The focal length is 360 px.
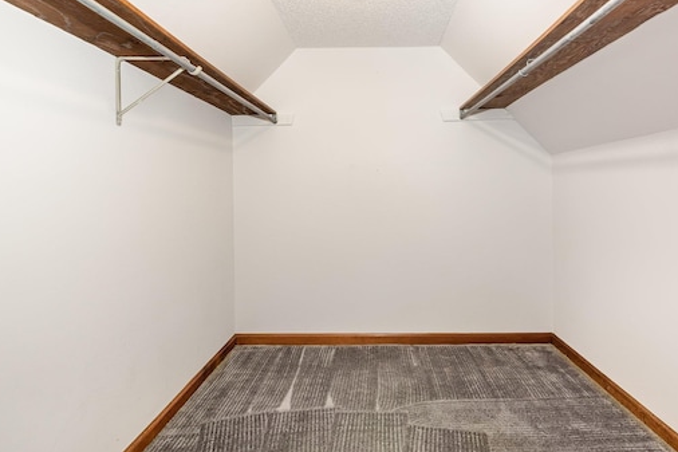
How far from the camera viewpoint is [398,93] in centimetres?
280

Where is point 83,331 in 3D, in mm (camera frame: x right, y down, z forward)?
(-986, 405, 1521)

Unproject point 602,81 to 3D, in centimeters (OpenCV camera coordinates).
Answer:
(133, -73, 167)

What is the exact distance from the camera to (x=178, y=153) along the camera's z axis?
2.16 m

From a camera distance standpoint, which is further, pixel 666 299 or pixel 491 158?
pixel 491 158

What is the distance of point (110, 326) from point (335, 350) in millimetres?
1647

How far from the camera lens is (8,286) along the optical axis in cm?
123

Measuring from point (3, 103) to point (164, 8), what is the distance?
76 cm

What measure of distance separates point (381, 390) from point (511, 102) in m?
2.12

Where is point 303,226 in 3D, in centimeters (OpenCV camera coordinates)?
(-27, -1, 297)

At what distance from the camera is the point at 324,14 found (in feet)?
7.29

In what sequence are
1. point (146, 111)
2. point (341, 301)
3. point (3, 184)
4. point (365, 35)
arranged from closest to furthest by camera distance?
point (3, 184) < point (146, 111) < point (365, 35) < point (341, 301)

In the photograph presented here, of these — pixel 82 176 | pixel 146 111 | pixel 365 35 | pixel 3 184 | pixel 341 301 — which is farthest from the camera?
pixel 341 301

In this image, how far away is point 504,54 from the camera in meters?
2.08

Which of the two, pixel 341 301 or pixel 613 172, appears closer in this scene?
pixel 613 172

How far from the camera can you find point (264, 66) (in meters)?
2.69

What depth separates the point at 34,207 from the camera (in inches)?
50.9

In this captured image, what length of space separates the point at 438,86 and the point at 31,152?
2510 mm

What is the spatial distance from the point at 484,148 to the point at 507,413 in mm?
1841

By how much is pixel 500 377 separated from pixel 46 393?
2328 mm

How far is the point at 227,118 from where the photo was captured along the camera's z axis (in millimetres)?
2843

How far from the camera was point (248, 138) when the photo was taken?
2947mm

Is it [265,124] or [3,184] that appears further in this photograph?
[265,124]
